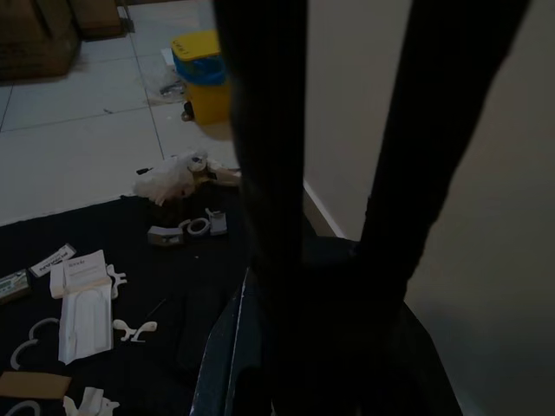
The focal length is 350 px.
- what depth is the point at (159, 403) at
- Somewhere near 599 mm.
- The point at (197, 104) — depth?
- I'd say 1191 mm.
- Which has the larger depth value, the point at (434, 380) or the point at (157, 194)?
- My answer is the point at (157, 194).
